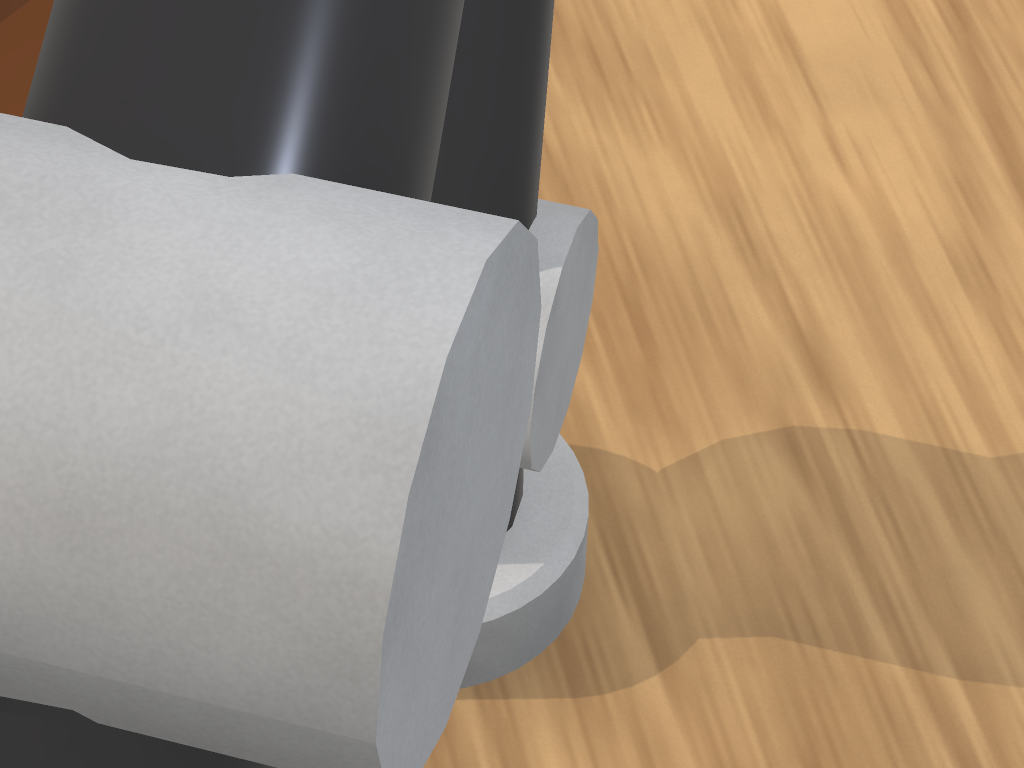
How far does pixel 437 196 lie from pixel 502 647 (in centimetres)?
14.7

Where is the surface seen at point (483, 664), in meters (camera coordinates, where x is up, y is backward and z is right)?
(-0.075, -0.693, -0.008)

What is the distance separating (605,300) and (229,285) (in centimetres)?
53.1

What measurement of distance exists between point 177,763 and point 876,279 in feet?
1.76

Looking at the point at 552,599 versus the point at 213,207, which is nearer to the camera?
the point at 213,207

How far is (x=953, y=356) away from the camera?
78.8 cm

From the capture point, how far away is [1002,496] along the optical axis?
0.75 m

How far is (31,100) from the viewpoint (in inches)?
12.29

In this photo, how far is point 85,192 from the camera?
0.929ft

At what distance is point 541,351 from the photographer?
614mm

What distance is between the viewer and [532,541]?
69.3 centimetres

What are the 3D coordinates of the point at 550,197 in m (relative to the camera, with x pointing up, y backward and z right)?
(0.060, -0.831, 0.012)

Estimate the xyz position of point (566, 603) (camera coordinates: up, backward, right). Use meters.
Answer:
(-0.059, -0.705, 0.015)

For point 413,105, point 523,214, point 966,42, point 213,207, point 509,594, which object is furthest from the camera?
point 966,42

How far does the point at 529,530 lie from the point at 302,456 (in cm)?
43.1

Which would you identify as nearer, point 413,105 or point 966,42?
point 413,105

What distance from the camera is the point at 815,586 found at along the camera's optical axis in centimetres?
72.8

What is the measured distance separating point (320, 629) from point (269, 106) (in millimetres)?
65

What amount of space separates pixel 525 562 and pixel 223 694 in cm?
41.3

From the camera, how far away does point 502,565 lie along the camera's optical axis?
2.254 feet

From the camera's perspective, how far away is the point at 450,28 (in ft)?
1.08

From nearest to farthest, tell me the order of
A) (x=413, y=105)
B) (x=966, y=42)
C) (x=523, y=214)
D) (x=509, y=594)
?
(x=413, y=105) → (x=523, y=214) → (x=509, y=594) → (x=966, y=42)

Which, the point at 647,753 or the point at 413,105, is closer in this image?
the point at 413,105
